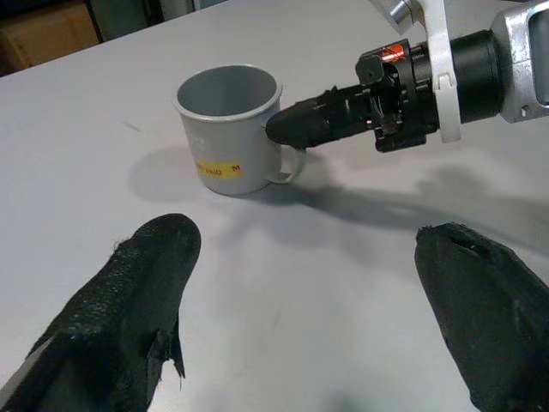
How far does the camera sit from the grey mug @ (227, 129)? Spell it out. two hundred fifty-six millimetres
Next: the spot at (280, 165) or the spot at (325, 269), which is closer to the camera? the spot at (325, 269)
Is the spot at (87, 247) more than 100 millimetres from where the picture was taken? yes
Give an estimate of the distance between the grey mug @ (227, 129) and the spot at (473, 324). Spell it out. two hundred thirteen millimetres
